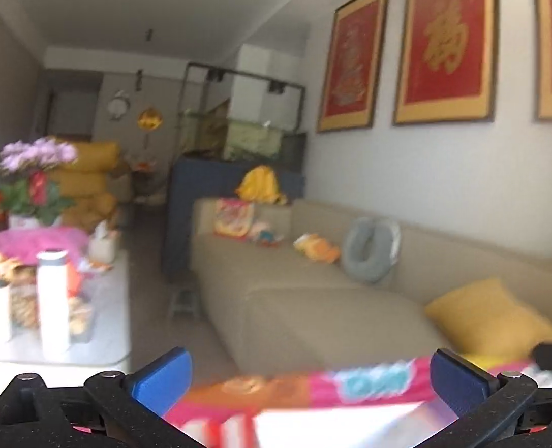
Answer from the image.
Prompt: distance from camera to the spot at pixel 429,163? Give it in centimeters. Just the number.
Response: 175.6

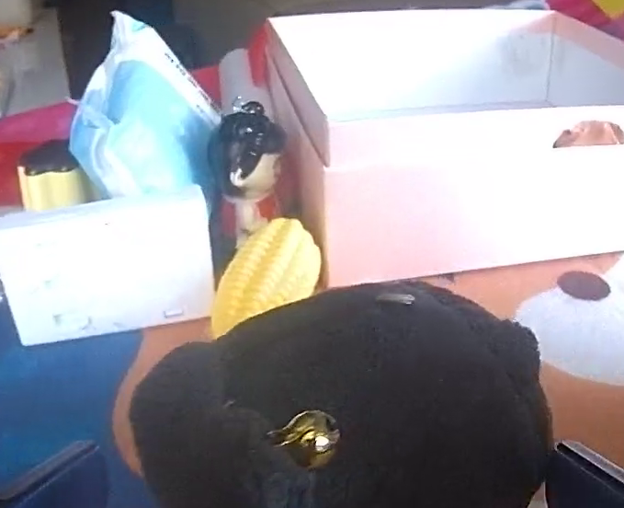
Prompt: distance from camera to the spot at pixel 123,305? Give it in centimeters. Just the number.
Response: 24.5

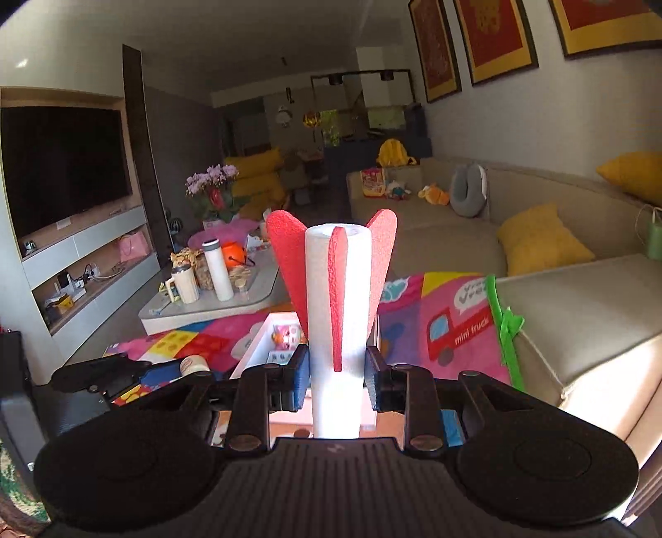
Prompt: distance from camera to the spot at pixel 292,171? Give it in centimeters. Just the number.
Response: 425.1

